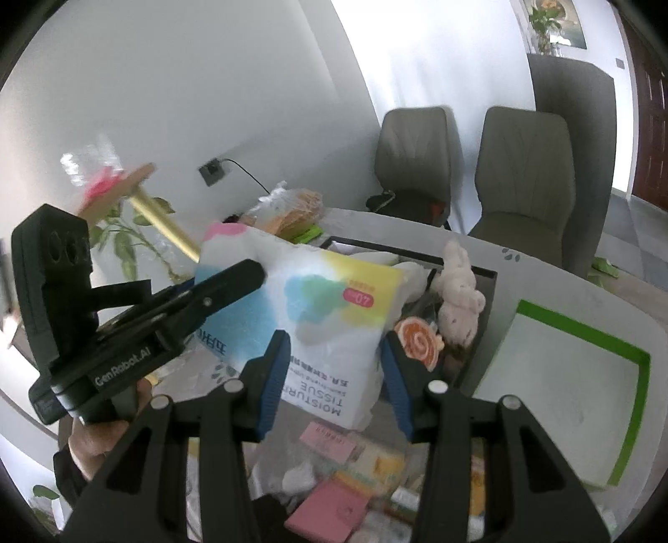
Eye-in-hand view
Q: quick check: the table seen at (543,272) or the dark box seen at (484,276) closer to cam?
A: dark box
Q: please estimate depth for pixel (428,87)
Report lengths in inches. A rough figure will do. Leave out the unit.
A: 36
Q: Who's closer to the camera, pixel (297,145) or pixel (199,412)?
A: pixel (199,412)
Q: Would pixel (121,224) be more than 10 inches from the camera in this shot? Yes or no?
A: Yes.
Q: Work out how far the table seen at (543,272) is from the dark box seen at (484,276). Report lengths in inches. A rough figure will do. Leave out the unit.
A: 8
